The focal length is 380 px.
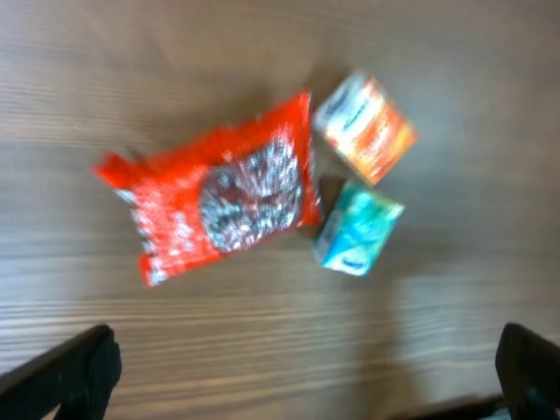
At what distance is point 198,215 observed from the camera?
0.234 meters

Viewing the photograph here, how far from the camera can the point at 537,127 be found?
13.07 inches

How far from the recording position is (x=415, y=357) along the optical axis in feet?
1.414

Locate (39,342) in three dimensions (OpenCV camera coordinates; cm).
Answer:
(-17.7, 9.8, 29.2)

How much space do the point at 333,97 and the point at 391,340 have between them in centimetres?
27.8

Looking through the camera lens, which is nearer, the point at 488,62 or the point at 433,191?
the point at 488,62

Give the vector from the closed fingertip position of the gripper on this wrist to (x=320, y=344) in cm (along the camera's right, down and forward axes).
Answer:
(3.4, 10.1, 28.1)

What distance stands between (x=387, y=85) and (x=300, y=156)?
0.307 feet

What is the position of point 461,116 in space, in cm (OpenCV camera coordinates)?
(15.2, -7.9, 30.5)

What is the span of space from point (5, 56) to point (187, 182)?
0.115 meters

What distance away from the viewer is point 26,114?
22.7 cm

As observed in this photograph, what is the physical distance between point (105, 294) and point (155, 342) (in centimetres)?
6.2

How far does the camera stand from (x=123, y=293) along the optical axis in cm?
29.3

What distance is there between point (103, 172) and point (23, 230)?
0.085m

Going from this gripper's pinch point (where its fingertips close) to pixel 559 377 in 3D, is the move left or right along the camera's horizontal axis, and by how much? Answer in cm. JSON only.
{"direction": "right", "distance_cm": 4.7}

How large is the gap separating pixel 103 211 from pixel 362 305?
0.244m

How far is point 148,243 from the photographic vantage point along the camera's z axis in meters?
0.235

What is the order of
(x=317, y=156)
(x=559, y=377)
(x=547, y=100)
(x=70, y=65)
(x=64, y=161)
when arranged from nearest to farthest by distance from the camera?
(x=559, y=377) → (x=70, y=65) → (x=64, y=161) → (x=317, y=156) → (x=547, y=100)

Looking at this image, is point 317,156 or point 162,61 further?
point 317,156

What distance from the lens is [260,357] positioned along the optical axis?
36.1cm

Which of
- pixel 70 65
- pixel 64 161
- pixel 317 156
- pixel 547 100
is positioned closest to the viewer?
pixel 70 65

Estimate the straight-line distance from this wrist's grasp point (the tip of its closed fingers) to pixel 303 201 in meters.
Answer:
0.176

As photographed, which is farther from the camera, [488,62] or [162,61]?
[488,62]

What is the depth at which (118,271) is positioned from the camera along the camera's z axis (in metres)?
0.284

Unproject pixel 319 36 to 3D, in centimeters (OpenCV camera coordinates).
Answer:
(2.6, -11.5, 24.9)

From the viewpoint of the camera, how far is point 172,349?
32.9cm

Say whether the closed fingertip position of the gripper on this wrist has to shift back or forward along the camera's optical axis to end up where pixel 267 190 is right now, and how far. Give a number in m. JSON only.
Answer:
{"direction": "forward", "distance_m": 0.149}
